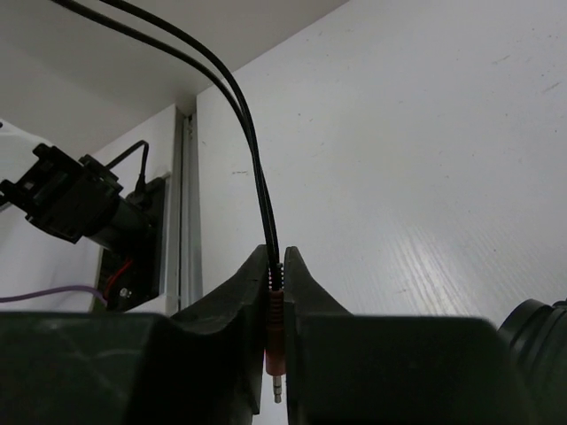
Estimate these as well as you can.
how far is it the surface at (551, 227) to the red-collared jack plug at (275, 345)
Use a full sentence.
A straight line from the surface at (551, 227) to the red-collared jack plug at (275, 345) would be 231mm long.

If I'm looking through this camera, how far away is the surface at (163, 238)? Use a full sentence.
The camera's distance to the surface at (163, 238) comes out to 432mm.

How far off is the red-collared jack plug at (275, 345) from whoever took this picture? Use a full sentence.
Looking through the camera, the red-collared jack plug at (275, 345) is about 115mm away.

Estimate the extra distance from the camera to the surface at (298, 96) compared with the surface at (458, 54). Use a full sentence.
The distance from the camera to the surface at (298, 96) minus the distance to the surface at (458, 54) comes out to 96mm.

